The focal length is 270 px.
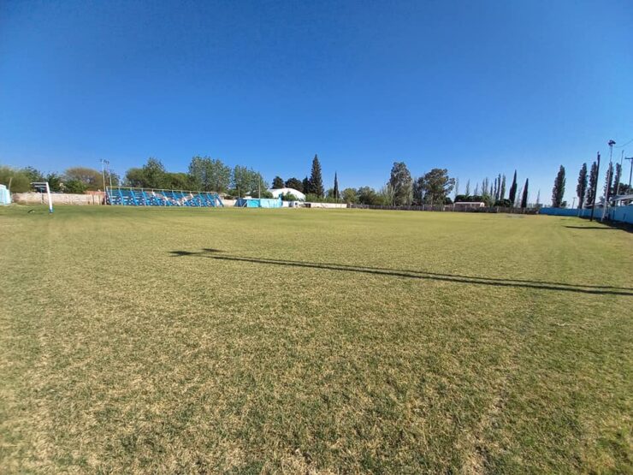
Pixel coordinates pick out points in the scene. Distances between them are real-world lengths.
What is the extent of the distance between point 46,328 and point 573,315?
7.05 metres

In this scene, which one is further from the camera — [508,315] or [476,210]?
[476,210]

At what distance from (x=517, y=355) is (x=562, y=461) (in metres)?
1.38

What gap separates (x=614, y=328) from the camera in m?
3.66

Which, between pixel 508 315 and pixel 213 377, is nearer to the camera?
pixel 213 377

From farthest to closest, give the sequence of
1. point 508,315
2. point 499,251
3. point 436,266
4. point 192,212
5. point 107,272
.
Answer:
point 192,212 → point 499,251 → point 436,266 → point 107,272 → point 508,315

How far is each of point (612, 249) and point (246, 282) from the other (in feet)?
46.5

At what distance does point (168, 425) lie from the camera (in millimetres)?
1879

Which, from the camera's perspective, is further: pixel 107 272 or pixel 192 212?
pixel 192 212

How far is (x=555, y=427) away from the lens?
1.95 meters

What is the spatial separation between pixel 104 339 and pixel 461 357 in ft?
12.6

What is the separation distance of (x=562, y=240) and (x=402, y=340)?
1516 cm

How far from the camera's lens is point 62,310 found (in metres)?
3.65

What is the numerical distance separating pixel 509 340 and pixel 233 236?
1046 centimetres

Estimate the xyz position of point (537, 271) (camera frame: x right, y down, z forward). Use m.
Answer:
(5.52, 0.85, 6.77)

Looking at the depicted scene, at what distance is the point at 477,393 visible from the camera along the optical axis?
2.29m

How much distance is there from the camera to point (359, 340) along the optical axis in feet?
10.3

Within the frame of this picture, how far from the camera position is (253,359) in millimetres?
2699

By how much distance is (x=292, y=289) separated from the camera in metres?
4.86

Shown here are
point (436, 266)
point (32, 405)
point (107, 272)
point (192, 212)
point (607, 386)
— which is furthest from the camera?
point (192, 212)

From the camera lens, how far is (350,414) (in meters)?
2.02

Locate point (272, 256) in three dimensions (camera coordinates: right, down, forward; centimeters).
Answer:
(-126, 54, 773)

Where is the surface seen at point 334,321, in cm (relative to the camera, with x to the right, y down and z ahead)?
(23, 111, 360)
